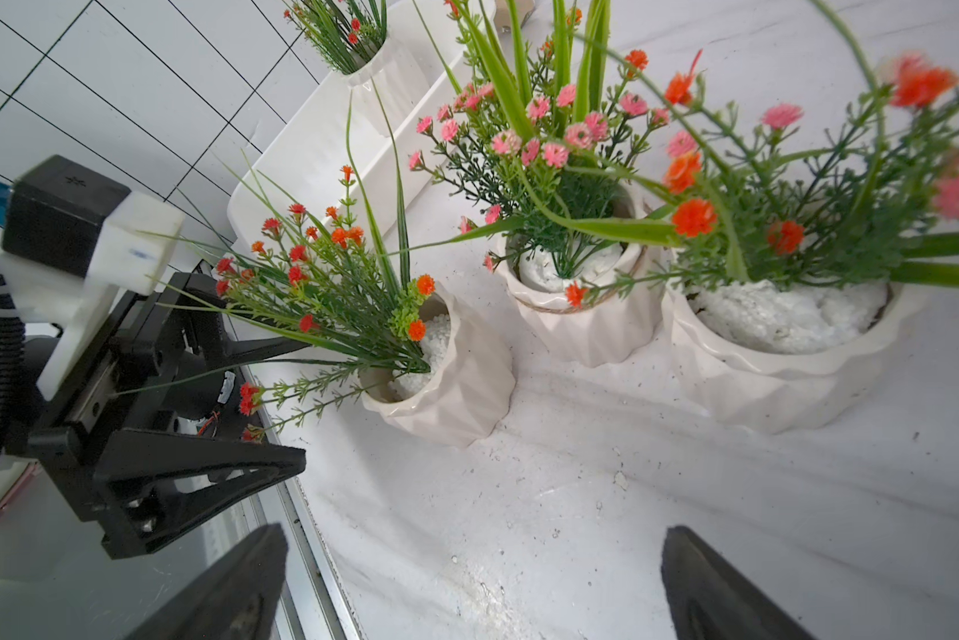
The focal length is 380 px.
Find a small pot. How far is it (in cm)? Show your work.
Location: (454, 411)
Edges: (402, 429), (490, 328)
Apparent size = √((490 − 402)² + (429 − 328)²) = 134 px
Real size ≈ 8.1 cm
Depth = focal length × real size / apparent size = 380 × 8.1 / 134 = 23.0 cm
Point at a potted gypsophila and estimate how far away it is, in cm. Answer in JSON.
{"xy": [534, 123], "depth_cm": 16.1}
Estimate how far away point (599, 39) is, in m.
0.159
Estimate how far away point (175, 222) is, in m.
0.160
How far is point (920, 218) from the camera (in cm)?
10.1
